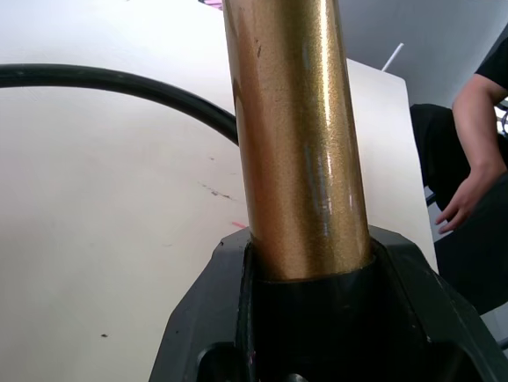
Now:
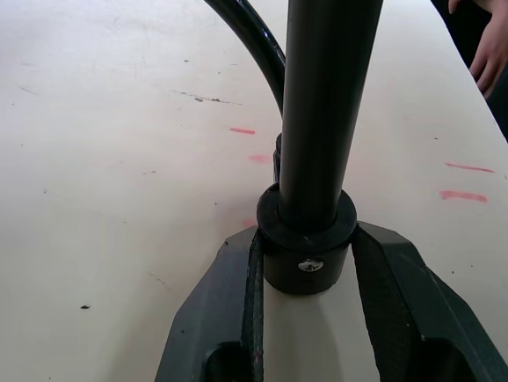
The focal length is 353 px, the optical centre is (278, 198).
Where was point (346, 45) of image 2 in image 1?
on the gripper
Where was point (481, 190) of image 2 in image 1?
hidden
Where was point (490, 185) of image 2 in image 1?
hidden
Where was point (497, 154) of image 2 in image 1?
hidden
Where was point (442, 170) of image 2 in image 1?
hidden
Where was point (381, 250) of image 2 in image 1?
on the gripper
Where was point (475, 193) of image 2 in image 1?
hidden
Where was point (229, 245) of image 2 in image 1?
on the gripper
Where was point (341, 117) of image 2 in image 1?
on the gripper
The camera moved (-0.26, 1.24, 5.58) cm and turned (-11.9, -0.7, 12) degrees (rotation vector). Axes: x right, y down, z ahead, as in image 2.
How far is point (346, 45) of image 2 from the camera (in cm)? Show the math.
Match in image 1: it moves with the camera, so can't triangulate
Estimated depth ≈ 6.1 cm
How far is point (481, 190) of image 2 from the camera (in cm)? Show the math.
Match in image 1: hidden, so can't triangulate
Estimated depth ≈ 14.8 cm
